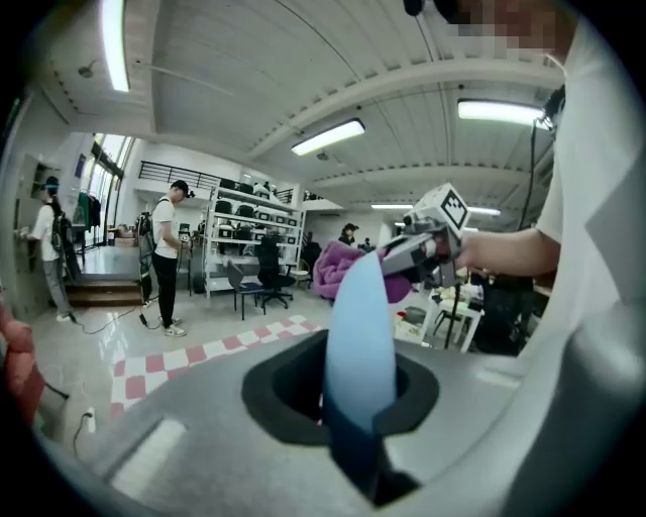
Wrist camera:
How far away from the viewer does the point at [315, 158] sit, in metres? 2.801m
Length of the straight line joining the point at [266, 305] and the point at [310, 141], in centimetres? 257.3cm
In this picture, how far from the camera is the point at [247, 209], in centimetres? 256.3cm
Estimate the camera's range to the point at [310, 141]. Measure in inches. 71.4in
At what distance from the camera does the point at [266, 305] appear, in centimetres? 234.1cm
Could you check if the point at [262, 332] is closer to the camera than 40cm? no
